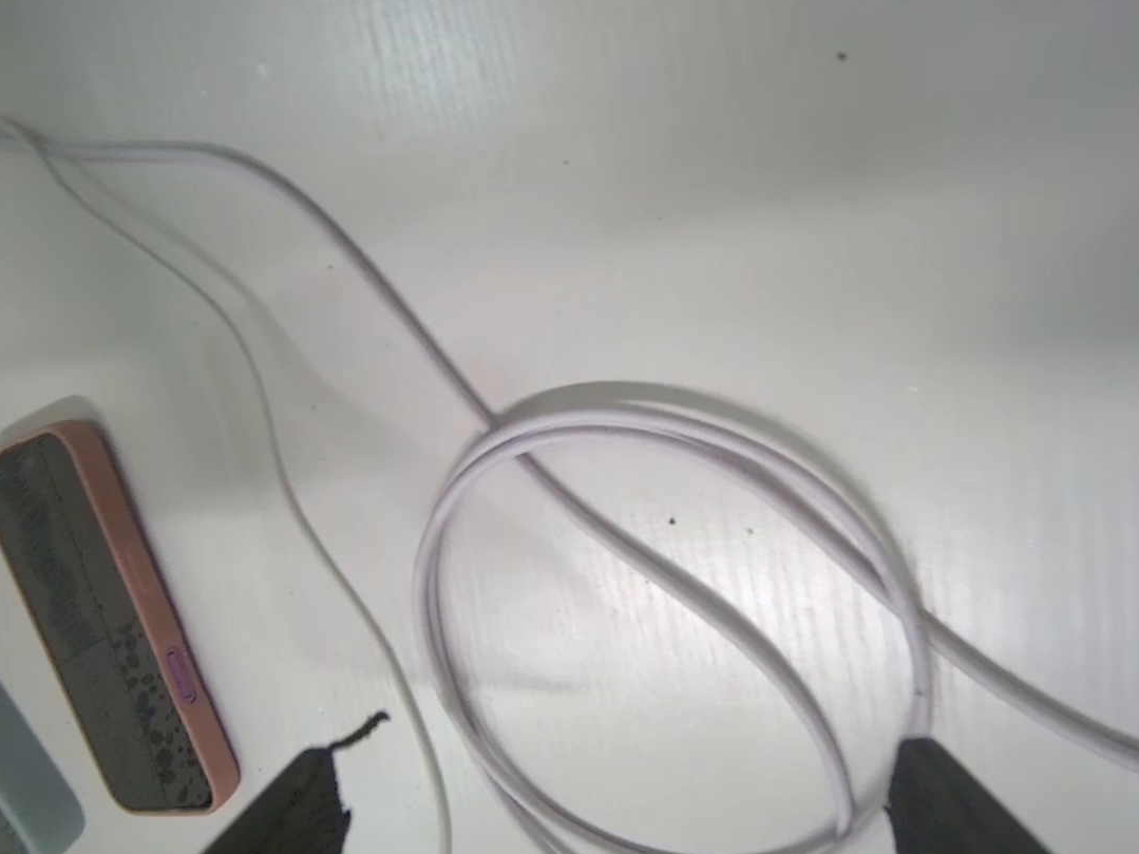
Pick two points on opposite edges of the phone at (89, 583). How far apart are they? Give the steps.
Physical size ≈ 14.9 cm
Endpoints: (30, 434), (181, 813)
Size in pixels = √((181 - 30)² + (813 - 434)²) = 408 px
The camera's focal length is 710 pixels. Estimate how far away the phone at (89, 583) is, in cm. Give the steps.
Distance = focal length × physical size / size in pixels = 710 × 14.9 / 408 = 25.9 cm
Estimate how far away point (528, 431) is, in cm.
19.0
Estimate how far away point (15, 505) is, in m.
0.279
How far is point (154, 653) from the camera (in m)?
0.266
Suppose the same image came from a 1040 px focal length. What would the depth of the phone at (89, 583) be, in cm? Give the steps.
Distance = focal length × physical size / size in pixels = 1040 × 14.9 / 408 = 38.0 cm
